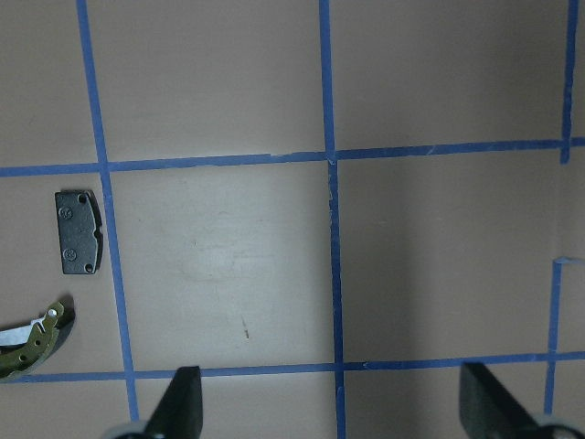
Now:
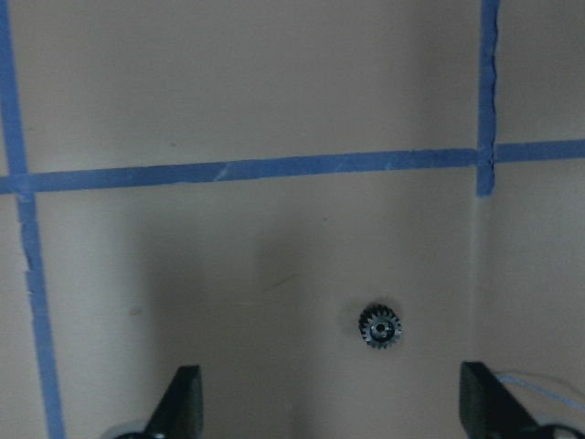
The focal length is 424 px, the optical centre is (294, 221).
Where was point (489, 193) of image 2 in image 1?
[566, 163]
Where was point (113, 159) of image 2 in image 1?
[378, 143]
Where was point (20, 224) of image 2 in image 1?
[329, 175]
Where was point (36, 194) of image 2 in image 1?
[338, 160]
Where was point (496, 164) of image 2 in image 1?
[571, 147]
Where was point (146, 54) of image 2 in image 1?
[399, 92]
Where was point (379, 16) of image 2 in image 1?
[515, 74]
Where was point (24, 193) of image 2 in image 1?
[332, 160]
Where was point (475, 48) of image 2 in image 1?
[562, 89]
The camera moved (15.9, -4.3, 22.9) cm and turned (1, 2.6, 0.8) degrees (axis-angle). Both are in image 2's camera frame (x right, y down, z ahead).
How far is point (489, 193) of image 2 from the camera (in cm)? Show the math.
In image 1: (566, 163)
Lens distortion: small
Corrected for the turn = (566, 163) rotated by (-1, -2.6, -0.8) degrees = (538, 168)
Parallax in x = 538 - 489 = 49 px
Pixels from centre = 538 - 294 = 244 px
Depth = (focal length * move right - pixels from centre * move ahead) / parallax = (424 * 15.9 - 244 * 22.9) / 49 = (6741.6 - 5587.6) / 49 = 1154 / 49 = 23.6 cm
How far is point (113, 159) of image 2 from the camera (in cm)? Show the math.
In image 1: (378, 143)
Lens distortion: small
Corrected for the turn = (378, 143) rotated by (-1, -2.6, -0.8) degrees = (357, 150)
Parallax in x = 357 - 113 = 244 px
Pixels from centre = 357 - 294 = 63 px
Depth = (focal length * move right - pixels from centre * move ahead) / parallax = (424 * 15.9 - 63 * 22.9) / 244 = (6741.6 - 1442.7) / 244 = 5298.9 / 244 = 21.7 cm
